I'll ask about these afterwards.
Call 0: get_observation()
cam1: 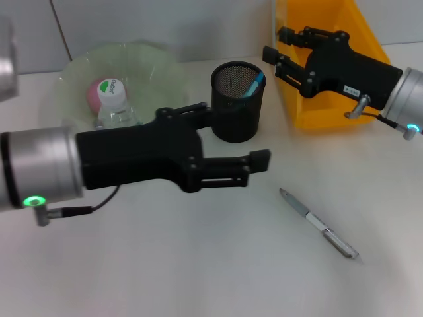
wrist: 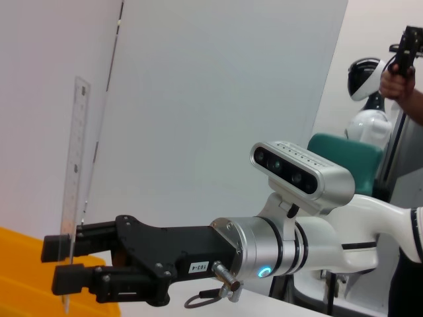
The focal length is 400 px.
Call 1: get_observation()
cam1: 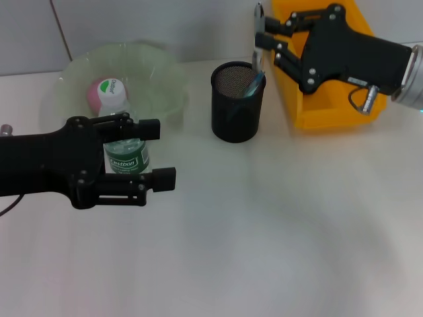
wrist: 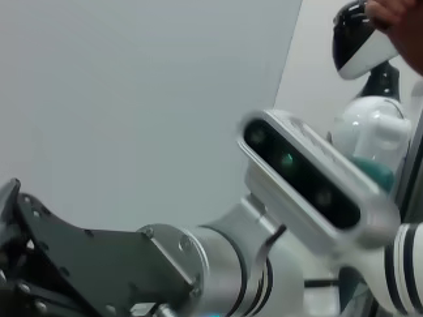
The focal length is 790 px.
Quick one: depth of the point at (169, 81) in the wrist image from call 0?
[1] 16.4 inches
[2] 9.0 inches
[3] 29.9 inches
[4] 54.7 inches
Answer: 3
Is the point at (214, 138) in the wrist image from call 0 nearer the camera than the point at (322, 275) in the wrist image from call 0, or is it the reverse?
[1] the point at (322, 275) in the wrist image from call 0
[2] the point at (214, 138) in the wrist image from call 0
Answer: 2
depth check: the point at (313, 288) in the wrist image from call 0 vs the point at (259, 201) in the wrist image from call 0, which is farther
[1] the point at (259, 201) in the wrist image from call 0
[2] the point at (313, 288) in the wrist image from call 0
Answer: 2
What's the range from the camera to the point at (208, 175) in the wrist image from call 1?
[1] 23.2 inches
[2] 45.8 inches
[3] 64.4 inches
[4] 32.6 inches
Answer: 4
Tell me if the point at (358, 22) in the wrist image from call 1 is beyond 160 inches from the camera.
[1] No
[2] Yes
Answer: 1
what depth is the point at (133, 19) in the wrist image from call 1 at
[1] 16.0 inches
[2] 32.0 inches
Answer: 2
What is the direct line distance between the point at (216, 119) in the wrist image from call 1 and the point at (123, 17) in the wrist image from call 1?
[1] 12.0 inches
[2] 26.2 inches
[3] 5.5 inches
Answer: 3
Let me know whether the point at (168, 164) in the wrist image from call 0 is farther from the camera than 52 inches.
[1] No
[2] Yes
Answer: 1
